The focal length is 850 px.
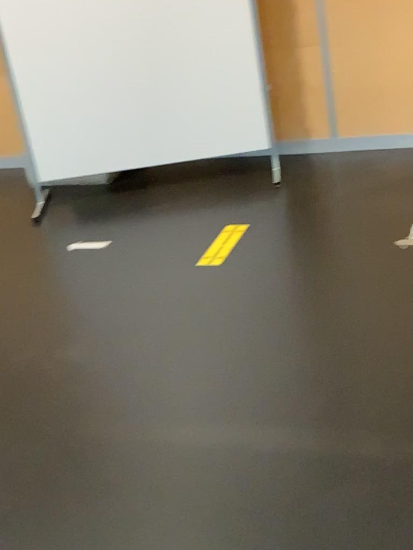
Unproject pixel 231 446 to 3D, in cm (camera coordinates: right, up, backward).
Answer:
(7, -46, -235)

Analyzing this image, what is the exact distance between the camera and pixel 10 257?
3.84 metres

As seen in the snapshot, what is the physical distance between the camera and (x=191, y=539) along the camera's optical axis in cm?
206

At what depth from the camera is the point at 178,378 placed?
8.87 ft

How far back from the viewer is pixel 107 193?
440 centimetres

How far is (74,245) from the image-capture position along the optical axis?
3.82m

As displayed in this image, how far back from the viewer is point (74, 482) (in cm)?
233

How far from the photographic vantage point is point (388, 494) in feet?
6.83

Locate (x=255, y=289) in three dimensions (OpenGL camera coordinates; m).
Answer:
(0.18, -0.05, -3.17)

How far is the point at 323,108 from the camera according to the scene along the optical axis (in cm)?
442

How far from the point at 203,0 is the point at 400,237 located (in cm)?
152

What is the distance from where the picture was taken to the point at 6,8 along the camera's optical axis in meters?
3.98

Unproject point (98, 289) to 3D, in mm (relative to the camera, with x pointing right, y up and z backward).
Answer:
(-424, -57, -3383)
